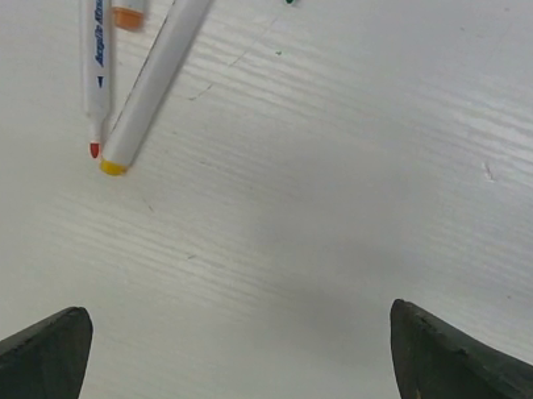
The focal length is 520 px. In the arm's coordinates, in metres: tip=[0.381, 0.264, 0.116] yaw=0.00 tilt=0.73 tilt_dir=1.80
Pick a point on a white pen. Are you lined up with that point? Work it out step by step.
White pen: at (188, 11)
Going straight down, the gripper lands at: (283, 260)
Gap right in the picture ≈ -0.038 m
Gap up in the picture ≈ 0.106 m
Picture right, in the arm's axes = (cos(yaw), sin(yaw)) = (cos(0.00), sin(0.00)) = (1.000, 0.000)
Picture up, in the arm's axes = (-sin(yaw), cos(yaw)) = (0.000, 1.000)
Move = gap right × picture right + gap up × picture up = -0.038 × (1.000, 0.000) + 0.106 × (0.000, 1.000) = (-0.038, 0.106) m
Target = tip + move = (0.381, 0.264) + (-0.038, 0.106) = (0.343, 0.370) m
Distance to move = √((-0.038)² + 0.106²) = 0.113 m
Lined up (within 0.02 m)? 0.113 ≥ 0.02, so no
